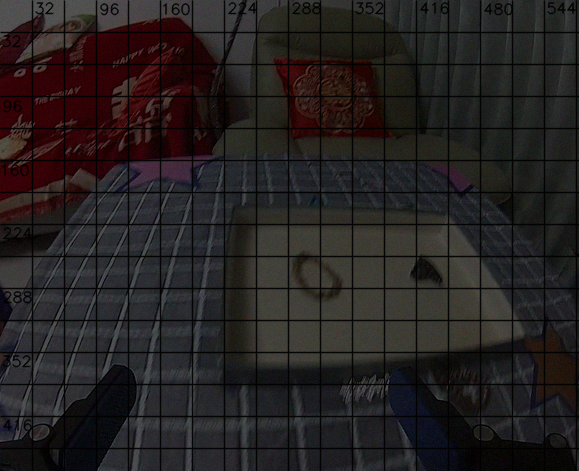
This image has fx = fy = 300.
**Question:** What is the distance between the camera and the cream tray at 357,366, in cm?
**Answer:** 19.9 cm

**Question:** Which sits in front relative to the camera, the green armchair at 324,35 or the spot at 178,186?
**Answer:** the spot at 178,186

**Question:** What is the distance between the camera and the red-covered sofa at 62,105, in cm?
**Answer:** 119.7 cm

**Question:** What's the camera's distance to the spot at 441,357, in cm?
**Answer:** 20.7 cm

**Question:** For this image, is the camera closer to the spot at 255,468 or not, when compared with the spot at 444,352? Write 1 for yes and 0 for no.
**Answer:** 1

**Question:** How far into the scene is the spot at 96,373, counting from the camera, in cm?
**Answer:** 19.8 cm

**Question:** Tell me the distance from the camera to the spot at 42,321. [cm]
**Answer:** 23.0 cm

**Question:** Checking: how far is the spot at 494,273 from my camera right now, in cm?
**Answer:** 35.0 cm

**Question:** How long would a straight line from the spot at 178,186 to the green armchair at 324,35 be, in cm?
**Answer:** 113.9 cm

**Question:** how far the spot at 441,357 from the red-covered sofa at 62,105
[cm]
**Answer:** 184.5 cm

